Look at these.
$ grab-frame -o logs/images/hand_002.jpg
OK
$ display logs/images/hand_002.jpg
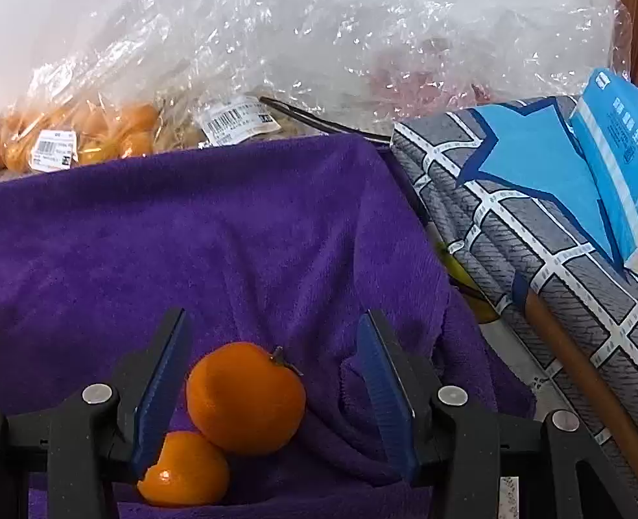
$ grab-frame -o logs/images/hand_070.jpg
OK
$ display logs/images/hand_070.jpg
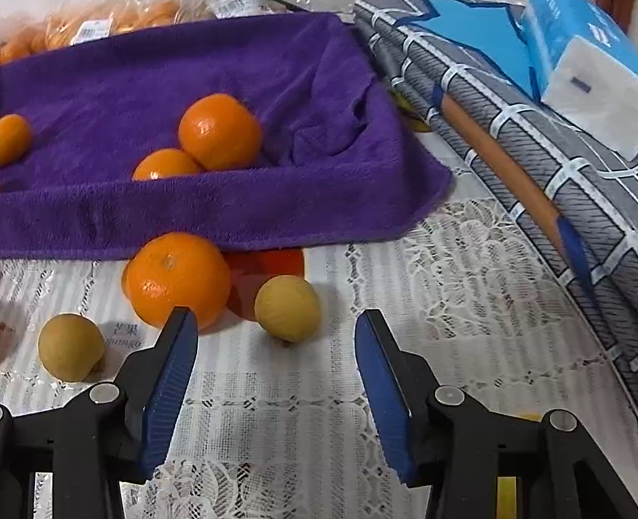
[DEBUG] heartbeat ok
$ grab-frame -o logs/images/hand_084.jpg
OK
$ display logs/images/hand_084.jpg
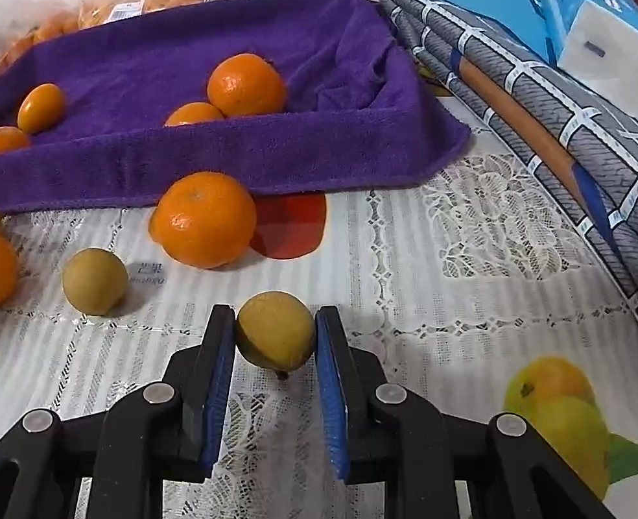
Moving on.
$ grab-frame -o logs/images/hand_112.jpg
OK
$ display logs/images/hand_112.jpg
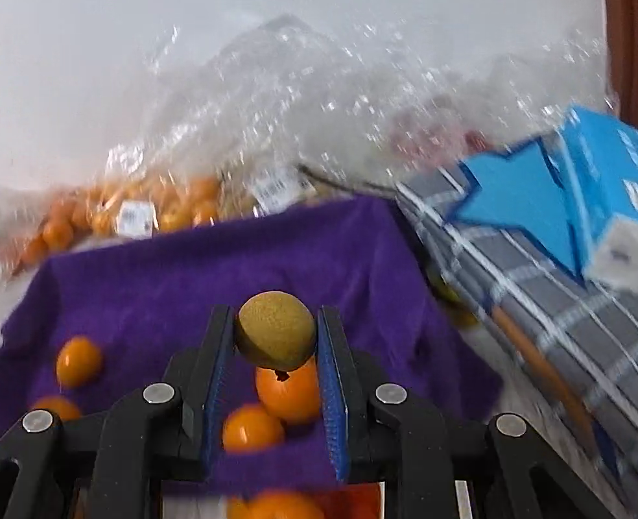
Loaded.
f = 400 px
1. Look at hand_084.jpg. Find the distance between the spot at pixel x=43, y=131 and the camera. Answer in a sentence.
The spot at pixel x=43, y=131 lies at roughly 0.228 m from the camera.
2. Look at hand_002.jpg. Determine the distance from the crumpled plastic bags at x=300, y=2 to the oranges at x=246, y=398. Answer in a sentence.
In the real scene, the crumpled plastic bags at x=300, y=2 and the oranges at x=246, y=398 are separated by 0.307 m, point to point.
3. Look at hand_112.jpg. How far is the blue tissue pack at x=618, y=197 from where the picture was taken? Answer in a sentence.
In camera coordinates, the blue tissue pack at x=618, y=197 has a depth of 0.198 m.
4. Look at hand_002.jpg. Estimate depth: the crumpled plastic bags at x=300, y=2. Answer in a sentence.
The crumpled plastic bags at x=300, y=2 lie at roughly 0.286 m from the camera.
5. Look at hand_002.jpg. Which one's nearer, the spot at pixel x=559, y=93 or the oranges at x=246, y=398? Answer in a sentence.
The nearer to the camera, of the spot at pixel x=559, y=93 and the oranges at x=246, y=398, is the oranges at x=246, y=398.
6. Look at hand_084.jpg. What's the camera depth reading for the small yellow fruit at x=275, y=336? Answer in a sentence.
The scene depth at the small yellow fruit at x=275, y=336 is 0.107 m.
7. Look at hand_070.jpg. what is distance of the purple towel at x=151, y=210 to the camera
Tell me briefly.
The depth of the purple towel at x=151, y=210 is 0.157 m.
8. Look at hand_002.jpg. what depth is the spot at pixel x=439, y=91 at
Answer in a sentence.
Seen from the camera, the spot at pixel x=439, y=91 lies at a depth of 0.282 m.
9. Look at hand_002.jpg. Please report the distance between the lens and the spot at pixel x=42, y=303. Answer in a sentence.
The distance between the lens and the spot at pixel x=42, y=303 is 0.187 m.
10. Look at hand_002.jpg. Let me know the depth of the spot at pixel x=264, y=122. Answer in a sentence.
The estimated depth of the spot at pixel x=264, y=122 from the camera is 0.269 m.
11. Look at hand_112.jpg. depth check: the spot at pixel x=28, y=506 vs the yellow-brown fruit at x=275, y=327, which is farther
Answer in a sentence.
Comparing the spot at pixel x=28, y=506 with the yellow-brown fruit at x=275, y=327, the object at greater depth is the yellow-brown fruit at x=275, y=327.
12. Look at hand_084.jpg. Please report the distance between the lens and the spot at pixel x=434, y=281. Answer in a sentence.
In camera coordinates, the spot at pixel x=434, y=281 has a depth of 0.153 m.
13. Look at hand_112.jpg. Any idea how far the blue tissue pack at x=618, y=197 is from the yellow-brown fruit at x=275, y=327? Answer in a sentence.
The Euclidean distance from the blue tissue pack at x=618, y=197 to the yellow-brown fruit at x=275, y=327 measures 0.226 m.
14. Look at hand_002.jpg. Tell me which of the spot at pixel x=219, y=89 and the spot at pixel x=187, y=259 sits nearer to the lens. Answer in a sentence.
Of the two, the spot at pixel x=219, y=89 and the spot at pixel x=187, y=259, the one nearest the camera is the spot at pixel x=187, y=259.
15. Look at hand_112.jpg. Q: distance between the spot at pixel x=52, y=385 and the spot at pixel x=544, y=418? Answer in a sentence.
The estimated distance from the spot at pixel x=544, y=418 to the spot at pixel x=52, y=385 is 0.347 m.
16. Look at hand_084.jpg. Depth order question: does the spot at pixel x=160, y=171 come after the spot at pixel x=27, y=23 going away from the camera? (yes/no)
no
